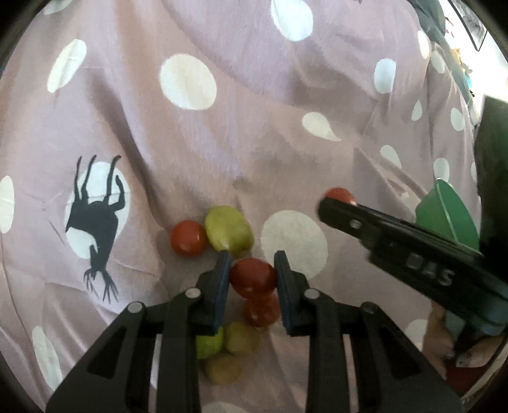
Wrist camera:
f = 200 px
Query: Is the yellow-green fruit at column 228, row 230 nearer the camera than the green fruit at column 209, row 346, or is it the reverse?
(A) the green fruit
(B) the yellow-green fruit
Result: A
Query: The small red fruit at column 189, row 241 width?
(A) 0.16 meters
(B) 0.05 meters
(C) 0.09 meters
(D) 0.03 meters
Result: D
